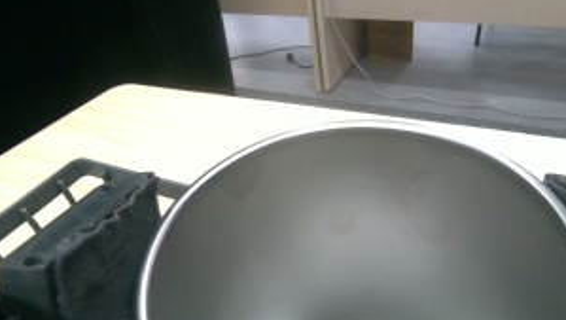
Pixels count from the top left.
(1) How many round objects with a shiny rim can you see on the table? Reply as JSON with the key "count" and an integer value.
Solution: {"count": 1}
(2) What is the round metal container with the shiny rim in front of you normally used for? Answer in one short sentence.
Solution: It is normally used for holding food or drink.
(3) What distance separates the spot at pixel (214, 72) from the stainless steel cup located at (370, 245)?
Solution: Looks like 1.54 m.
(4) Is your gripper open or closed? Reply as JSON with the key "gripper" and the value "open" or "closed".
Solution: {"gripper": "open"}
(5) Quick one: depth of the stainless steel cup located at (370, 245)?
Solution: The depth is 0.11 m.
